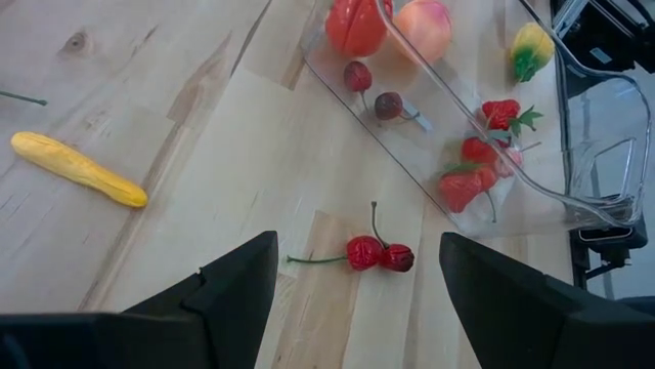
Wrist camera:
Numbering the items starting from the image's left edge, which gets number 1, the tupperware near (x=571, y=188) or the thin stem near (x=342, y=257)?
Answer: The thin stem.
I want a half-size crop that excludes the tupperware near (x=571, y=188). Which half do I discard, right or left?
Answer: Right.
If you read the image row by row starting at the top edge, which of the tupperware near (x=571, y=188) or the thin stem near (x=342, y=257) comes up first?
Answer: The tupperware.
